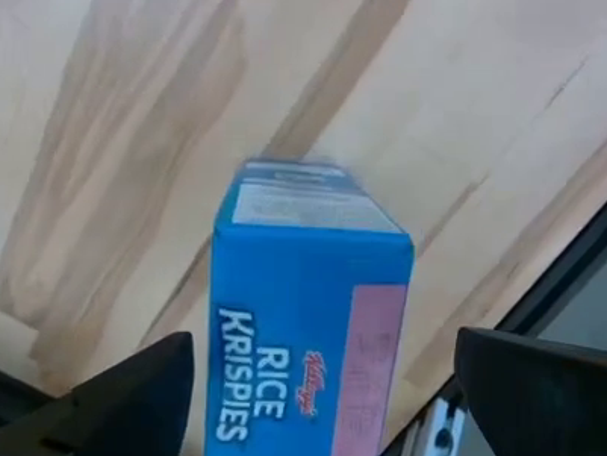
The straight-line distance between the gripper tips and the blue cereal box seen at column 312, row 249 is 26 millimeters.
